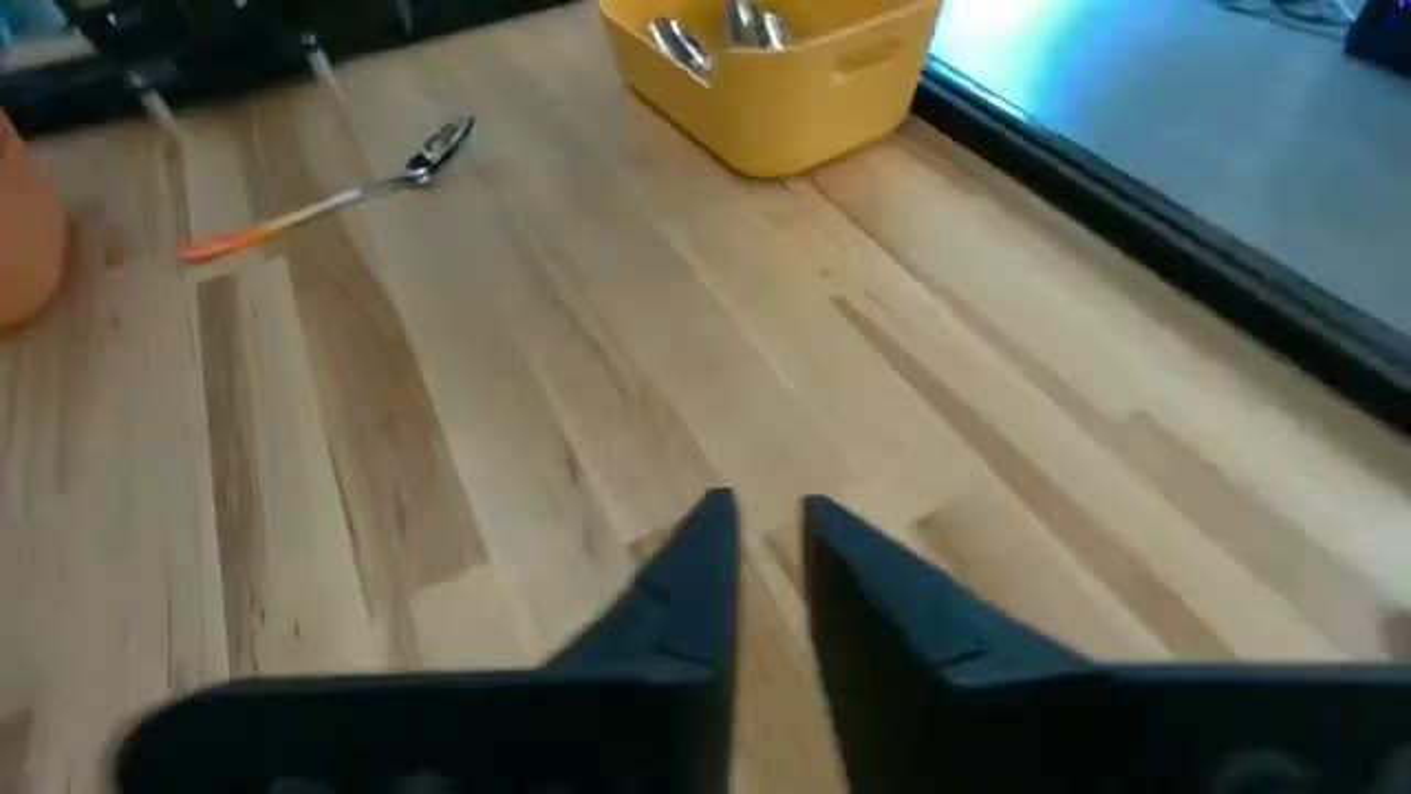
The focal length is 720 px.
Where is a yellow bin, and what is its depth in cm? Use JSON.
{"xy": [770, 80], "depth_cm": 34.5}
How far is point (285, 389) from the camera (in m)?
0.314
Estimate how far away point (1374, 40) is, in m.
2.069
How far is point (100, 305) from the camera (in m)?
0.355
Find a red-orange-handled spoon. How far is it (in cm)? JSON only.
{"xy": [331, 199], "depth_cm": 40.7}
